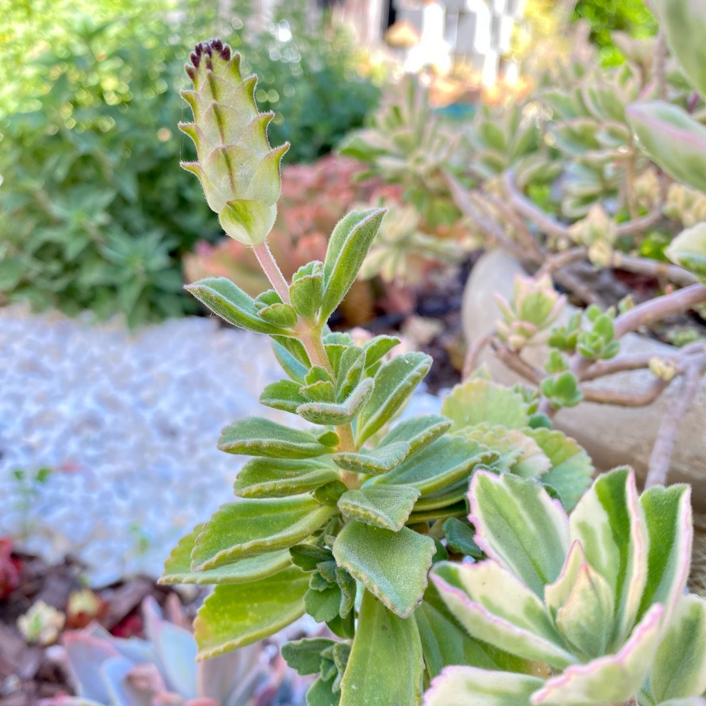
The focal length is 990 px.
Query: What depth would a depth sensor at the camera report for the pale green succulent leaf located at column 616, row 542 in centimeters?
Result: around 16.0 cm
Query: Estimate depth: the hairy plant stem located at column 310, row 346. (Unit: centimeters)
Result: around 17.9 cm
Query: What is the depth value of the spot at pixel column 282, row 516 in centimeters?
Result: around 19.1 cm
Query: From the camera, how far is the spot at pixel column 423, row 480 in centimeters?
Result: around 19.2 cm
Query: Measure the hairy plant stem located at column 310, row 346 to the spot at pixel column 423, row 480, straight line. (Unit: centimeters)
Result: around 3.6 cm
